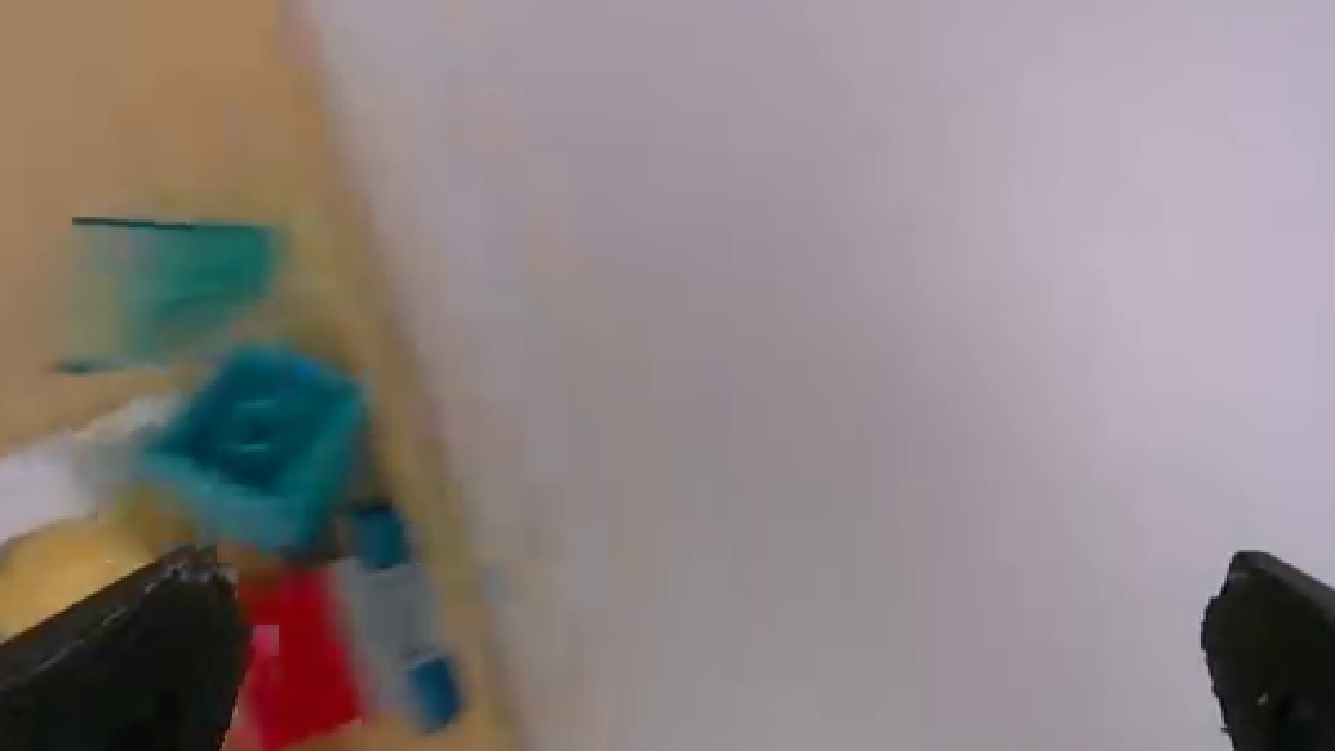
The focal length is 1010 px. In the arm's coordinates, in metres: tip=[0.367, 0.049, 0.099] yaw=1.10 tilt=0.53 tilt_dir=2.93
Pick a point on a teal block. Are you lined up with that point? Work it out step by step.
Teal block: pixel (259, 447)
Spot straight below the gripper: (805, 430)
Gap right in the image ~ -0.110 m
Gap up in the image ~ -0.001 m
Image right, in the arm's axes = (cos(yaw), sin(yaw)) = (cos(1.10), sin(1.10)) = (0.454, 0.891)
Image up, in the arm's axes = (-sin(yaw), cos(yaw)) = (-0.891, 0.454)
Move = gap right * image right + gap up * image up = -0.110 * (0.454, 0.891) + (-0.001) * (-0.891, 0.454) = (-0.049, -0.098) m
Target = tip + move = (0.367, 0.049) + (-0.049, -0.098) = (0.318, -0.049) m
Length of the move = sqrt((-0.049)**2 + (-0.098)**2) = 0.110 m
Lined up (within 0.02 m)? 0.110 >= 0.02, so no
